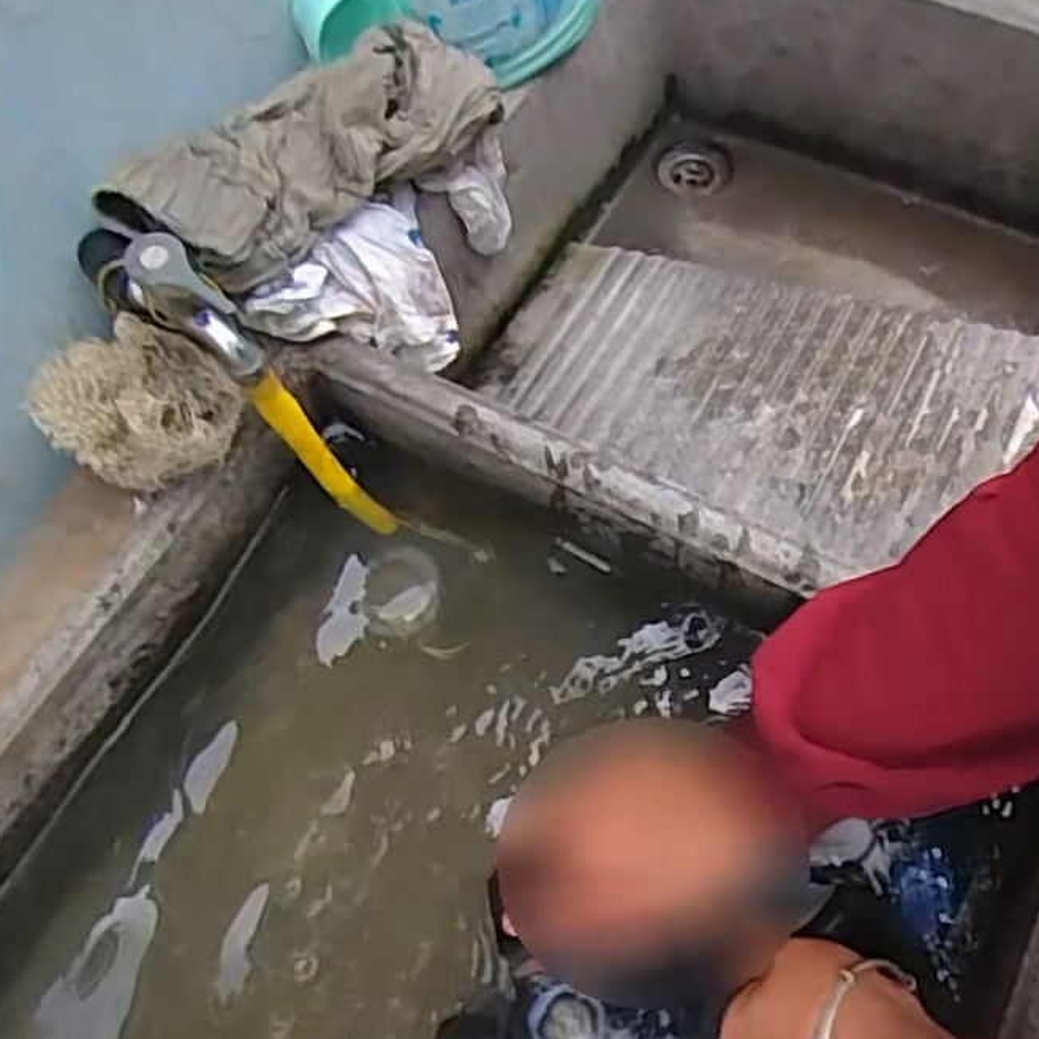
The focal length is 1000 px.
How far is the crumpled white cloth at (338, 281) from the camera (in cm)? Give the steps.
Edges: (241, 305), (454, 305)
True size ≈ 13.5 cm
Apparent size = 454 - 241 = 213 px
Depth = focal length × true size / apparent size = 1000 × 13.5 / 213 = 63.4 cm
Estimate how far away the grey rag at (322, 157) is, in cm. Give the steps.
Edges: (125, 231), (462, 51)
True size ≈ 22.3 cm
Apparent size = √((462 - 125)² + (231 - 51)²) = 382 px
Depth = focal length × true size / apparent size = 1000 × 22.3 / 382 = 58.4 cm
